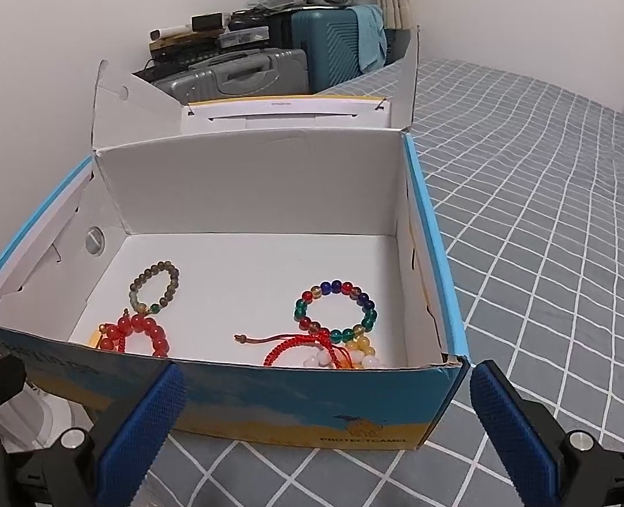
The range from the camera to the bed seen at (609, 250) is 343 mm.
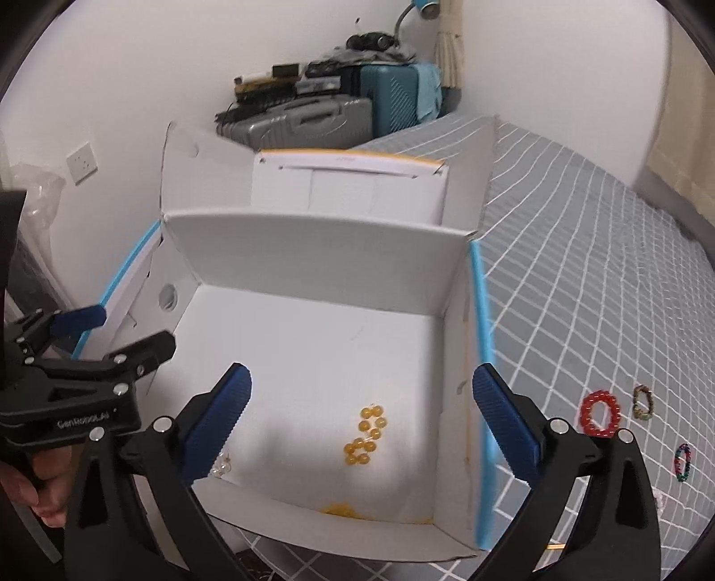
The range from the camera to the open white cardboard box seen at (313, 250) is 256 mm.
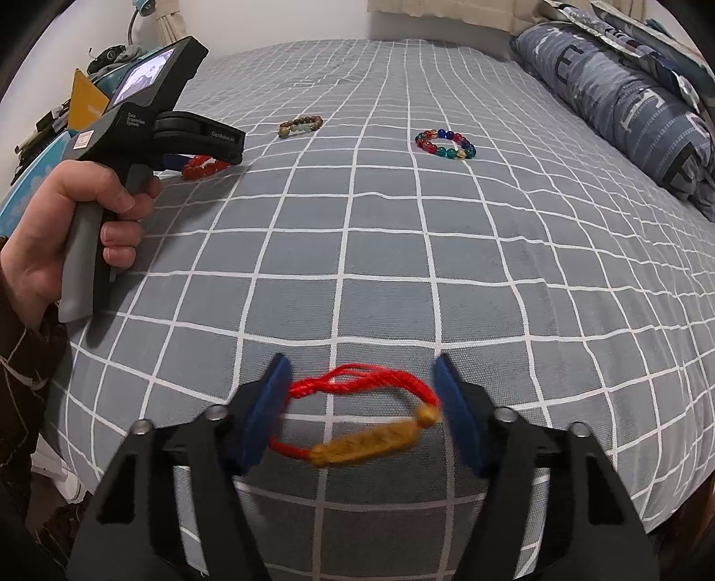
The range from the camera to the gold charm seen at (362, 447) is 88 mm.
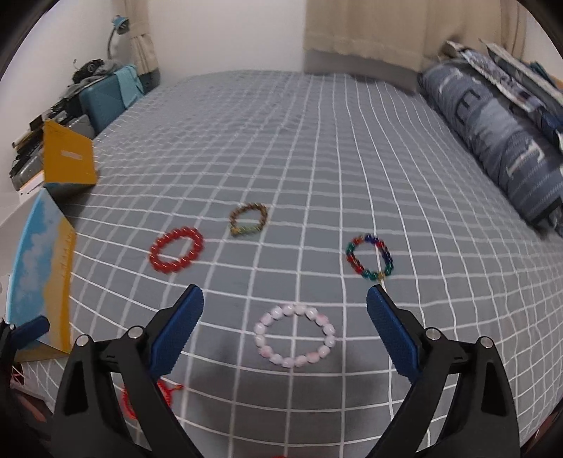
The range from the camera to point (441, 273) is 234 mm.
